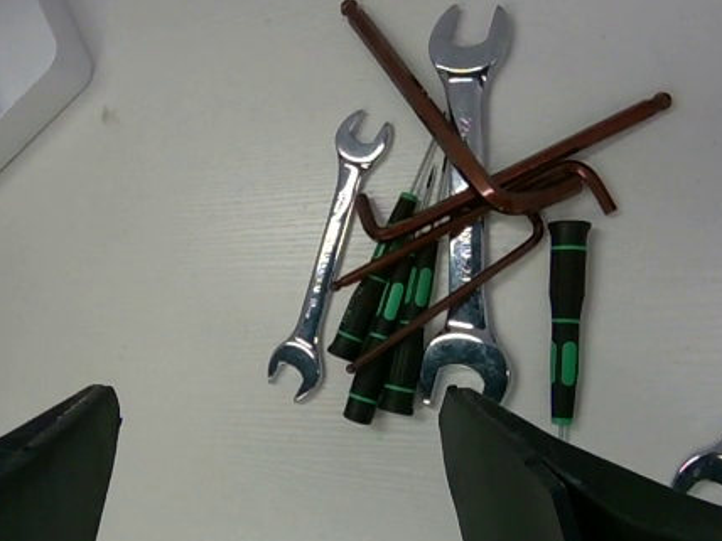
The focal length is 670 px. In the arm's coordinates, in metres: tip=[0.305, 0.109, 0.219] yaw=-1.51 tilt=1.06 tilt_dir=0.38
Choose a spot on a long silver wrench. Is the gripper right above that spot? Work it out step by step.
Long silver wrench: at (468, 344)
Where the gripper would land: (486, 392)
Gap right in the image ≈ -0.008 m
Gap up in the image ≈ 0.024 m
Image right, in the arm's axes = (cos(yaw), sin(yaw)) = (cos(-1.51), sin(-1.51)) = (0.061, -0.998)
Image up, in the arm's axes = (-sin(yaw), cos(yaw)) = (0.998, 0.061)
Move = gap right * image right + gap up * image up = -0.008 * (0.061, -0.998) + 0.024 * (0.998, 0.061) = (0.023, 0.009) m
Target = tip + move = (0.305, 0.109) + (0.023, 0.009) = (0.328, 0.118) m
Length of the move = sqrt(0.023^2 + 0.009^2) = 0.025 m
Lined up (within 0.02 m)? 0.025 >= 0.02, so no
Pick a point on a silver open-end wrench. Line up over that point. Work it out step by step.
Silver open-end wrench: at (358, 157)
Where the gripper would land: (486, 392)
Gap right in the image ≈ -0.066 m
Gap up in the image ≈ 0.133 m
Image right, in the arm's axes = (cos(yaw), sin(yaw)) = (cos(-1.51), sin(-1.51)) = (0.061, -0.998)
Image up, in the arm's axes = (-sin(yaw), cos(yaw)) = (0.998, 0.061)
Move = gap right * image right + gap up * image up = -0.066 * (0.061, -0.998) + 0.133 * (0.998, 0.061) = (0.129, 0.074) m
Target = tip + move = (0.305, 0.109) + (0.129, 0.074) = (0.434, 0.183) m
Length of the move = sqrt(0.129^2 + 0.074^2) = 0.149 m
Lined up already (within 0.02 m)? 0.149 >= 0.02, so no
